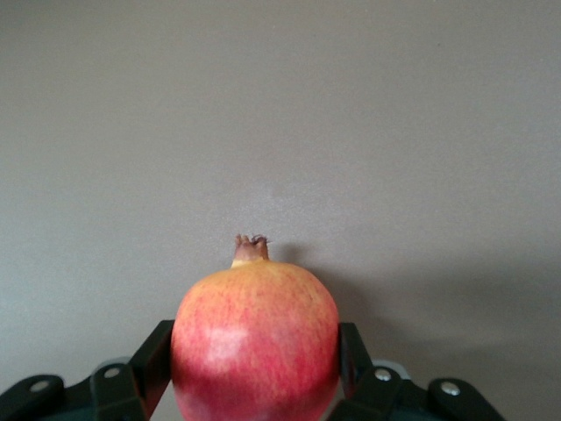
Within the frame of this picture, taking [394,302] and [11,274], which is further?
[11,274]

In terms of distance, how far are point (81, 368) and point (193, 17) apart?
0.820 ft

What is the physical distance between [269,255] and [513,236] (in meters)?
0.126

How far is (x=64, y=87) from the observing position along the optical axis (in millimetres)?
258

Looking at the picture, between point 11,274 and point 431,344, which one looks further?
point 11,274

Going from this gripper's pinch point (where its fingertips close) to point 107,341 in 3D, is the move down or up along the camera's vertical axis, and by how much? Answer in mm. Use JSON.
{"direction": "down", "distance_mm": 26}

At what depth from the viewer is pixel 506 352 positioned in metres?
0.159

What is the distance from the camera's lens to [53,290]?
239 mm

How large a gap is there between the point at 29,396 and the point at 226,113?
17.1cm

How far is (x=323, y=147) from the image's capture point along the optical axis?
0.644 feet

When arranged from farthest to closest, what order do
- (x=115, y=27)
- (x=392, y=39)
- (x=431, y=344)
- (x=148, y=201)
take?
(x=115, y=27)
(x=148, y=201)
(x=392, y=39)
(x=431, y=344)

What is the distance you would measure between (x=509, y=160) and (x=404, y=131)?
5.3 cm

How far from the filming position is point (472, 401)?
0.315 feet

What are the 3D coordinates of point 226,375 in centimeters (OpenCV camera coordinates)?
(-2.0, 5.8, 12.0)

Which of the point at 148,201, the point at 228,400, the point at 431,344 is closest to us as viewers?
the point at 228,400

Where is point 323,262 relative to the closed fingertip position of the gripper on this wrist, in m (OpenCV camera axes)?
(0.033, -0.032, 0.025)

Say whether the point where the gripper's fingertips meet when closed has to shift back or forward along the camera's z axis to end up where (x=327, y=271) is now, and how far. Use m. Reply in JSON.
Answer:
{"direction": "forward", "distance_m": 0.024}

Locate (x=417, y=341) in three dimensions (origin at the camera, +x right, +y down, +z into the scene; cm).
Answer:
(6.8, 6.6, 17.1)

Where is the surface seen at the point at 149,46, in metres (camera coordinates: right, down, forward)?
(-0.095, -0.118, 0.240)

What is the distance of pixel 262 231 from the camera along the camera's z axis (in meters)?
0.201

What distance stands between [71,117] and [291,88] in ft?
0.561

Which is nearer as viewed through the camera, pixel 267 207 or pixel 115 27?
pixel 267 207

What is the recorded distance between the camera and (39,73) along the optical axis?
0.876 feet

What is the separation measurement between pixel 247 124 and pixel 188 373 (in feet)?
0.473

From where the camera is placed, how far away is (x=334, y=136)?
19.5 centimetres

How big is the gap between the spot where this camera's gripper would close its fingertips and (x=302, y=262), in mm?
47

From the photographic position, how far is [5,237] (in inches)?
10.15
